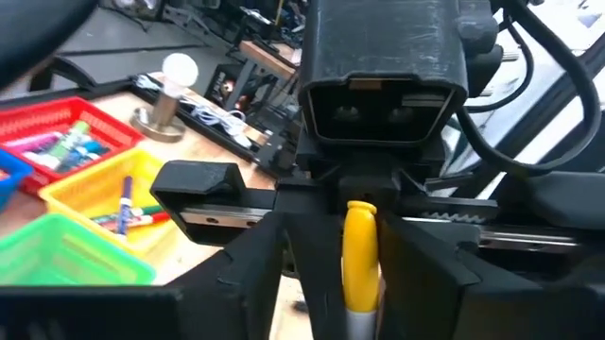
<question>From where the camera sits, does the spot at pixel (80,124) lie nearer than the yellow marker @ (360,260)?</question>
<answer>No.</answer>
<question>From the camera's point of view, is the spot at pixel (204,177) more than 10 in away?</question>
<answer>No.</answer>
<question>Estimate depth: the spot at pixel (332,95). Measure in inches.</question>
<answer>3.6 in.</answer>
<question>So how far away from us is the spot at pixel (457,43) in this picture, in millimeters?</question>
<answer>82 mm.</answer>
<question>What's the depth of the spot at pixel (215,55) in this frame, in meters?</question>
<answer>3.963 m.</answer>
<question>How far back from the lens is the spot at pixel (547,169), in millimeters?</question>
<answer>110 mm.</answer>
